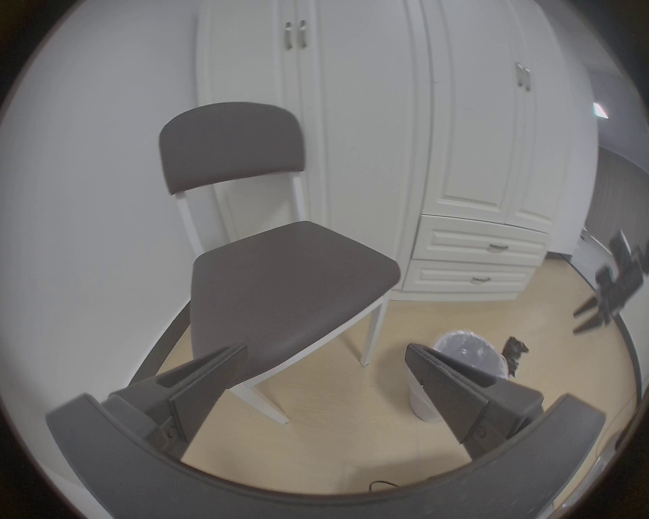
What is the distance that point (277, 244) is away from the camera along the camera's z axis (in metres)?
0.42

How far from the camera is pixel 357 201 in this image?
58.0 centimetres

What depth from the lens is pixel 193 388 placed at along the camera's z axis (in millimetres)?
47

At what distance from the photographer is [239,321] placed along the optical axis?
23.0 cm

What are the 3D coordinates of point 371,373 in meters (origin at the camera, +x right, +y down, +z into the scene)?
(0.166, 0.397, 0.536)

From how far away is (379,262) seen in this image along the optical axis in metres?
0.34

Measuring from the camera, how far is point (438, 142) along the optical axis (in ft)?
1.39

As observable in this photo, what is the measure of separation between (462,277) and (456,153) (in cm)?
53.4

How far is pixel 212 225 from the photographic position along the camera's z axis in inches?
34.90

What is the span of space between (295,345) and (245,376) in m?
0.07

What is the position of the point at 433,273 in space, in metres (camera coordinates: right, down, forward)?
(0.483, 0.060, 0.692)

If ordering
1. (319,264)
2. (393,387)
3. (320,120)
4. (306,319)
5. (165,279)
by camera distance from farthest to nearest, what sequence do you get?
(165,279)
(393,387)
(320,120)
(319,264)
(306,319)

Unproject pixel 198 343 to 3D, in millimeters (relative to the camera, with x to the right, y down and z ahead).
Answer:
(-172, 114, 196)

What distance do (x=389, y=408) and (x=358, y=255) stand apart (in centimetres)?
50.0

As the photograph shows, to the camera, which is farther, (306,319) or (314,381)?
(314,381)

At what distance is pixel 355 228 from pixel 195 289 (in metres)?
0.53

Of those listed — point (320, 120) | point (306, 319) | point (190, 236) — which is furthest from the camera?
point (320, 120)

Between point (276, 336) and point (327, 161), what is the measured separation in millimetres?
523

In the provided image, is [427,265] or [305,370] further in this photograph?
[427,265]

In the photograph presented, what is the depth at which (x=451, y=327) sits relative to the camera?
2.140ft

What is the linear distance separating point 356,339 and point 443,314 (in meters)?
0.45

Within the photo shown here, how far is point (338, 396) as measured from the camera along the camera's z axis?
0.48 meters

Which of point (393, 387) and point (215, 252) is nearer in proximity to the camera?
point (215, 252)
